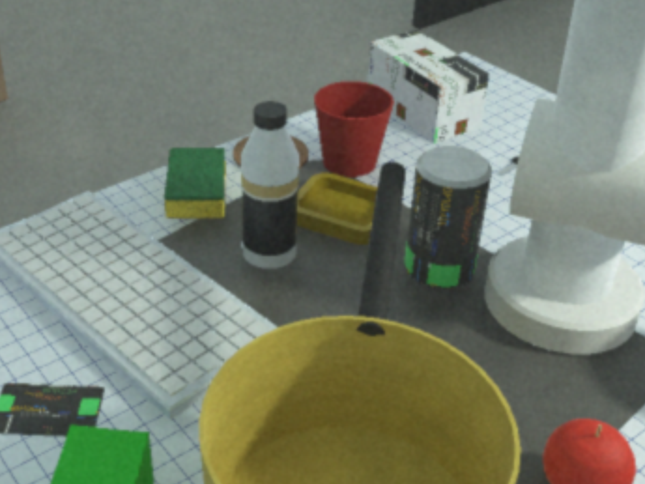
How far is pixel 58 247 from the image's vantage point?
2.864ft

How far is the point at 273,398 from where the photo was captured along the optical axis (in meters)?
0.690

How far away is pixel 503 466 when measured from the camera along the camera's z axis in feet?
2.006

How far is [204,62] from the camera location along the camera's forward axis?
8.460ft

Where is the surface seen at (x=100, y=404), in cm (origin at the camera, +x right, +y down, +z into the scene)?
(-18.2, 13.3, 74.2)

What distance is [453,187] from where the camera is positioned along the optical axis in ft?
2.629

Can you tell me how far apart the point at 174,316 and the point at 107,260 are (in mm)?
105

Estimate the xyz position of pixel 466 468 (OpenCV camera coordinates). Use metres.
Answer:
(0.102, 0.162, 0.679)

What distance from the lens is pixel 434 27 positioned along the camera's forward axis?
2.808 meters

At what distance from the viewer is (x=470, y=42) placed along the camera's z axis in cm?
273.1

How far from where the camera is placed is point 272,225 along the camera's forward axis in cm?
85.8

